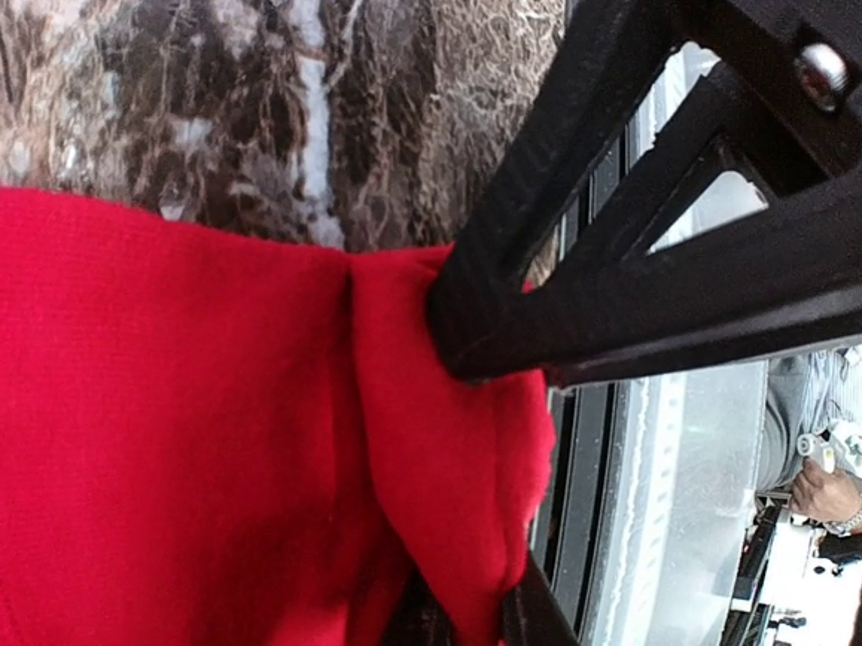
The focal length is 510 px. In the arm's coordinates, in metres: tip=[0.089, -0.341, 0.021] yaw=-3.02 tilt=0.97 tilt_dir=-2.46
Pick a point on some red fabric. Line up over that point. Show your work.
Red fabric: at (240, 436)
Spot straight below the gripper: (439, 544)
Gap right in the picture ≈ -0.042 m
Gap up in the picture ≈ 0.031 m
Picture right, in the arm's axes = (cos(yaw), sin(yaw)) = (cos(-3.02), sin(-3.02)) = (-0.993, -0.121)
Picture up, in the arm's axes = (-sin(yaw), cos(yaw)) = (0.121, -0.993)
Move = gap right × picture right + gap up × picture up = -0.042 × (-0.993, -0.121) + 0.031 × (0.121, -0.993) = (0.045, -0.026) m
New position = tip + move = (0.089, -0.341) + (0.045, -0.026) = (0.134, -0.367) m
Length of the move = √(0.045² + (-0.026)²) = 0.052 m
Lined up to begin with (within 0.02 m)? 0.052 ≥ 0.02, so no
